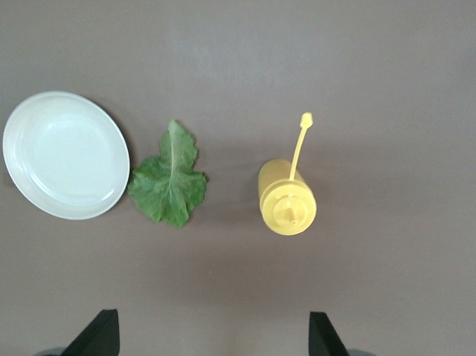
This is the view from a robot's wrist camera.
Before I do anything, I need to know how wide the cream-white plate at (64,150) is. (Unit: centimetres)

20.2

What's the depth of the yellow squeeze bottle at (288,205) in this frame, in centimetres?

36.0

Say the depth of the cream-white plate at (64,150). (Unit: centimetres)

51.7

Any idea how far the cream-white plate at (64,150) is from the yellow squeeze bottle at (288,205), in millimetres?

380

